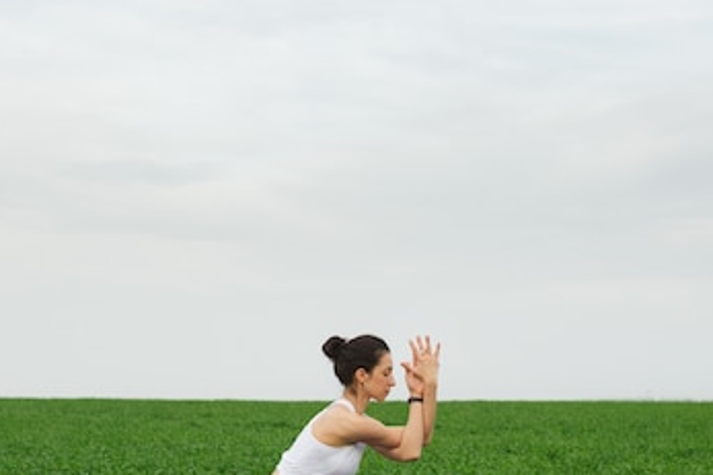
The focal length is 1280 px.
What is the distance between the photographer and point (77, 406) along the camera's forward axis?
33.5m

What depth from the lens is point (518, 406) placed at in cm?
3444

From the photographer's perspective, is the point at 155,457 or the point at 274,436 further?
the point at 274,436

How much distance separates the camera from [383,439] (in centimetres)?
760

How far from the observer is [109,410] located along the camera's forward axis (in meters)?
31.5

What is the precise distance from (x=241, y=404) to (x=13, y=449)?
48.3 feet

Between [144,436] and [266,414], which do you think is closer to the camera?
[144,436]

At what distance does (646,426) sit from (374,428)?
19.9 m

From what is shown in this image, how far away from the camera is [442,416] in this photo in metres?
29.4

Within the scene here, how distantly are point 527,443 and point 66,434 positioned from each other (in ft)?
27.7

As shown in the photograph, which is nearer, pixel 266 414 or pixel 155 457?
pixel 155 457

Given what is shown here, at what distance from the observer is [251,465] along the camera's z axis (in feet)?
58.9

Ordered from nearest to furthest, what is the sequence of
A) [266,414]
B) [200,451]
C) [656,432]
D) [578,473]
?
[578,473] < [200,451] < [656,432] < [266,414]

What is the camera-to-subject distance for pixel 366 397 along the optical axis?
7.77 meters

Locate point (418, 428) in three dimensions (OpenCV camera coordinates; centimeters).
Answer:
(37, 114, 758)

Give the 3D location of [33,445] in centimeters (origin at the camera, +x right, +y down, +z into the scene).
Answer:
(-540, 348, 2152)

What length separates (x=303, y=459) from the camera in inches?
309

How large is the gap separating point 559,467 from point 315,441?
1062 centimetres

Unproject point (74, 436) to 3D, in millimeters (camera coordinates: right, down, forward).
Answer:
(-5062, 3593, 23097)

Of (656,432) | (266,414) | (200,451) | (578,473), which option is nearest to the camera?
(578,473)

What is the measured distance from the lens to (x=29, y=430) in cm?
2456

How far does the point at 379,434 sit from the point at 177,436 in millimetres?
15875

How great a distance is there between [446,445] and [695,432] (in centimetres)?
634
